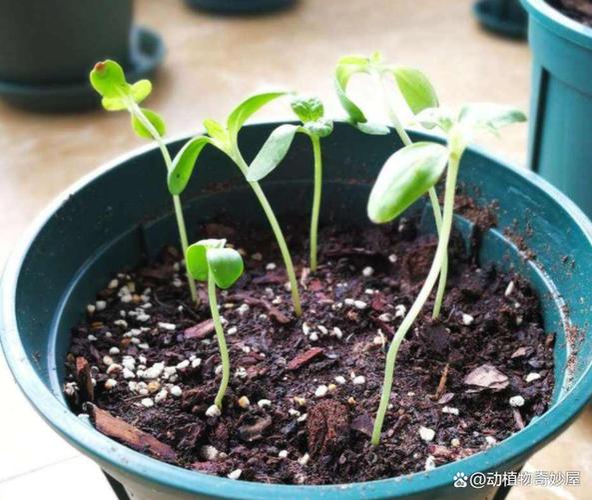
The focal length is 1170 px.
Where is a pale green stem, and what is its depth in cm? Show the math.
Position in the image: (421, 294)
Opposite edges: (373, 444), (459, 158)
Size in pixels = √((459 - 373)² + (444 - 158)²) = 299 px
Physical size ≈ 8.9 cm
Depth = focal length × physical size / size in pixels = 1170 × 8.9 / 299 = 34.8 cm
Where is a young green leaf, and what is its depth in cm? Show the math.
Position in the image: (405, 179)
Opposite edges: (369, 217), (439, 144)
Size in pixels = √((439 - 369)² + (217 - 144)²) = 101 px
Physical size ≈ 2.8 cm
Depth = focal length × physical size / size in pixels = 1170 × 2.8 / 101 = 32.4 cm
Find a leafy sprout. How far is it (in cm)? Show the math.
Position in the image: (413, 184)
Opposite edges: (374, 442), (464, 106)
Size in pixels = √((464 - 374)² + (442 - 106)²) = 348 px
Physical size ≈ 9.8 cm
Depth = focal length × physical size / size in pixels = 1170 × 9.8 / 348 = 32.9 cm
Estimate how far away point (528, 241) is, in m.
0.430
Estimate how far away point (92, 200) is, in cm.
42.7
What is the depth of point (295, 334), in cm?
42.7
